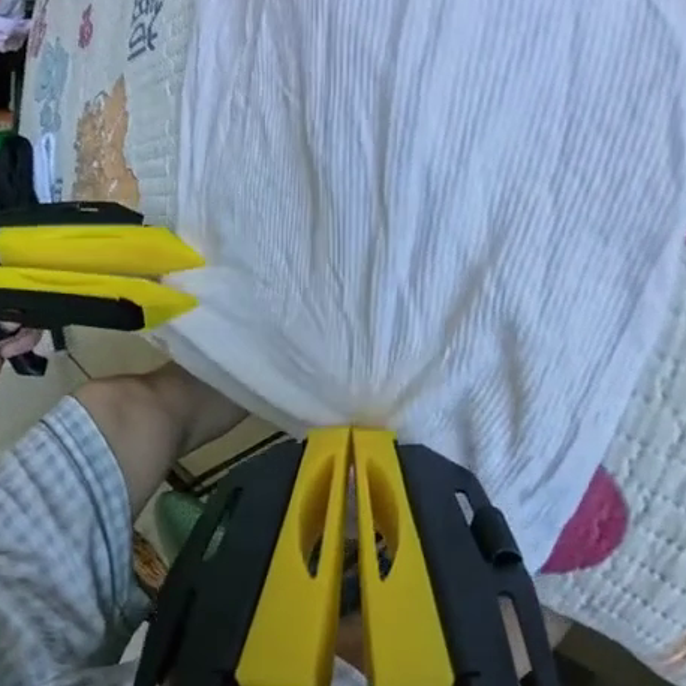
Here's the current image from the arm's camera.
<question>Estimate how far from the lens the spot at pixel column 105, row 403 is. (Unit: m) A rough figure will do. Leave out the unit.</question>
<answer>0.38</answer>
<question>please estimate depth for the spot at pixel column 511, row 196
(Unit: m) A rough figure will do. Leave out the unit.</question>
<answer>0.11</answer>
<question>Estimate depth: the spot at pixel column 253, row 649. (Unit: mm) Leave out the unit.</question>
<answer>54</answer>
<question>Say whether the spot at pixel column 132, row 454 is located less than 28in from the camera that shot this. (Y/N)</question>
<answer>Y</answer>
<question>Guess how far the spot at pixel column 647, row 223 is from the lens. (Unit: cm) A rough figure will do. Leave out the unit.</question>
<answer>9</answer>
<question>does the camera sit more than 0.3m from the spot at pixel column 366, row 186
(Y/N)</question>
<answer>N</answer>
